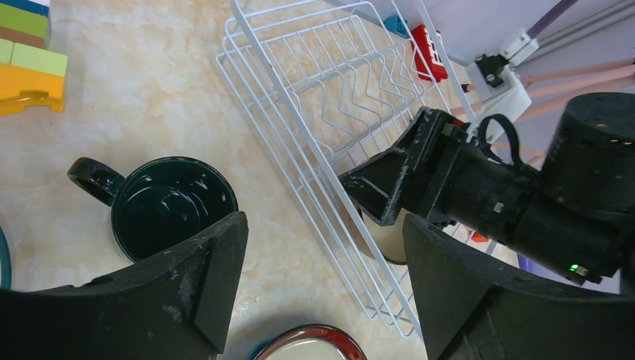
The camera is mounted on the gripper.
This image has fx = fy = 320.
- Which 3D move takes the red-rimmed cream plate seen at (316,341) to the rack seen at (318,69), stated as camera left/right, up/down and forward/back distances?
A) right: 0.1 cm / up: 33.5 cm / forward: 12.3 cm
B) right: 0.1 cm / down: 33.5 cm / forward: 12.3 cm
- A)
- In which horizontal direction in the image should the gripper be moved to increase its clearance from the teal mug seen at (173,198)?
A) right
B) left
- A)
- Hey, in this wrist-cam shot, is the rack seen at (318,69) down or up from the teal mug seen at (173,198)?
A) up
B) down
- A)
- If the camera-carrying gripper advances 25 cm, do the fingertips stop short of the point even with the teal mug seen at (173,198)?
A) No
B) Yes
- A)
